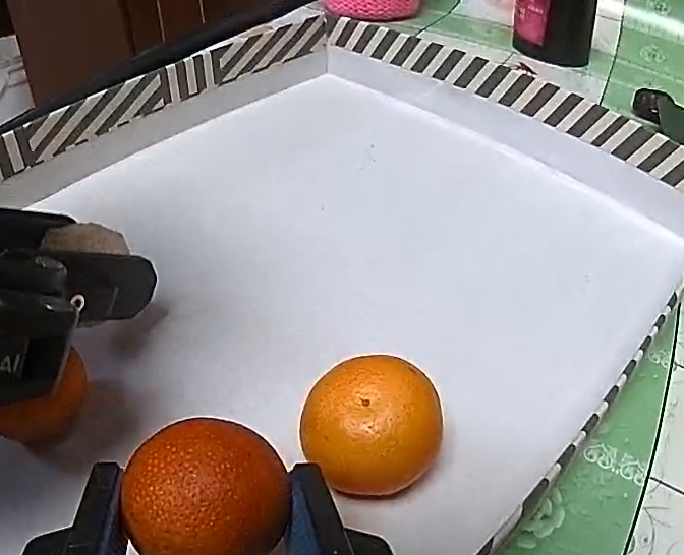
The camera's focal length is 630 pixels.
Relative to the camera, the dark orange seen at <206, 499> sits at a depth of 101 mm.
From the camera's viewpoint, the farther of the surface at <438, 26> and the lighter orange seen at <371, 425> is the surface at <438, 26>.
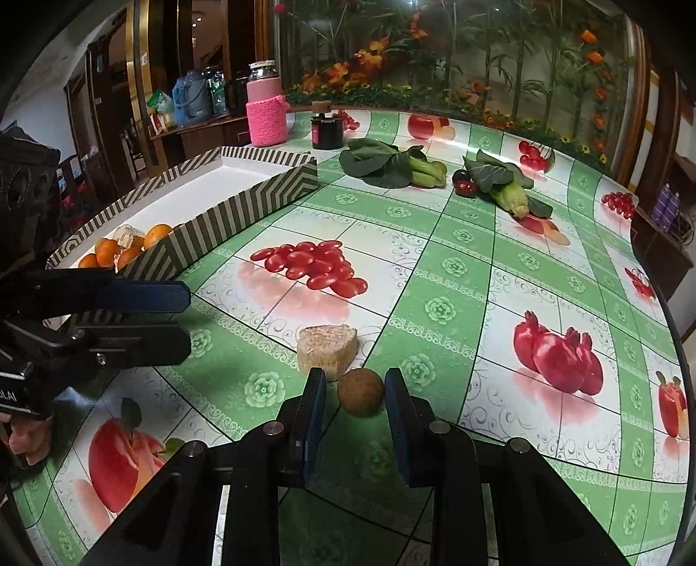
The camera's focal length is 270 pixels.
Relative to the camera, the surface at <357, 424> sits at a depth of 119 mm.
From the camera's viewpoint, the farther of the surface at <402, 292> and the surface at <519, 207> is the surface at <519, 207>.
